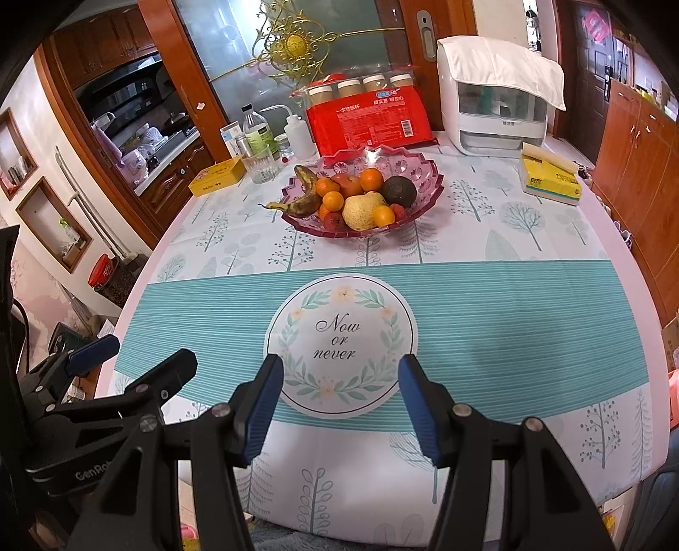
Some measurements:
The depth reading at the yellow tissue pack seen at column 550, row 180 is 34.5 cm.
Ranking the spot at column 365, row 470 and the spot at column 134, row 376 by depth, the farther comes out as the spot at column 134, row 376.
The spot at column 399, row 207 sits 37.1 cm from the camera.
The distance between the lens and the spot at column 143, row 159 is 109.4 cm.
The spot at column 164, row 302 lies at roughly 45.5 cm from the camera.
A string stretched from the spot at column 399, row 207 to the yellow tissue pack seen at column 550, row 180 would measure 33.2 cm.
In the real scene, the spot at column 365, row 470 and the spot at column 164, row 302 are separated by 48.6 cm, point to point.
